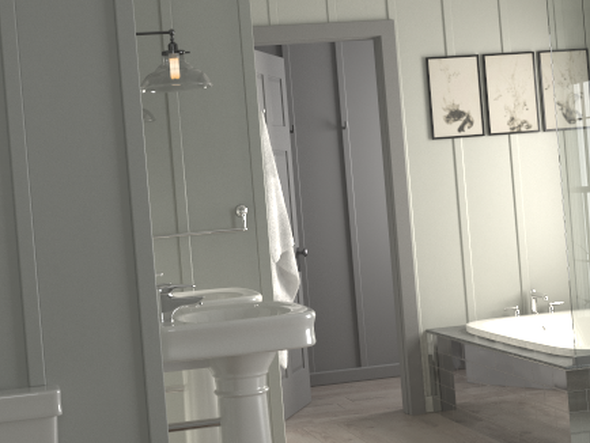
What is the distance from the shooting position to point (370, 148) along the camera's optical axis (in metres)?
8.02

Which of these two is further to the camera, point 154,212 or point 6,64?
point 154,212

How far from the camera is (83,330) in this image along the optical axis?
3525mm

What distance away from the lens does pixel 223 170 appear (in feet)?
17.8

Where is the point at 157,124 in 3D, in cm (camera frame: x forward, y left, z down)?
(534, 62, -43)

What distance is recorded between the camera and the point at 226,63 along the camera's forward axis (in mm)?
5417

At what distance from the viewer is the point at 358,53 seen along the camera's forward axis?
8.00m

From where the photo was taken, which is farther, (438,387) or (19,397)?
(438,387)

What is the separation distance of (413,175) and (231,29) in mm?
1715

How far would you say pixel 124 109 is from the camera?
11.6 ft

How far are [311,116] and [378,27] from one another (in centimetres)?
139

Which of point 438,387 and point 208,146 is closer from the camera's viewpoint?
point 208,146

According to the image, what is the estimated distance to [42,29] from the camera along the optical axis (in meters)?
3.49

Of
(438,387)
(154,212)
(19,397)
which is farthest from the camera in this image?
(438,387)

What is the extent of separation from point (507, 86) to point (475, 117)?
0.88 feet

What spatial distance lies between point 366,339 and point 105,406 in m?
4.60

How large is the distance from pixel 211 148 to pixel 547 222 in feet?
7.81

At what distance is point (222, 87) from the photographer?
5413 millimetres

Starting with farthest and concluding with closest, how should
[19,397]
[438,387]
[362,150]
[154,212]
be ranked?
[362,150], [438,387], [154,212], [19,397]

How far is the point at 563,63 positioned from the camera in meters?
4.98

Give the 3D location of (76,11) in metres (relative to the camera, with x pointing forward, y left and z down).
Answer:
(3.52, 0.64, -0.62)

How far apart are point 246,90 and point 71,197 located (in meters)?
2.04

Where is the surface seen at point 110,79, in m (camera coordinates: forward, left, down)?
(3.54, 0.55, -0.42)
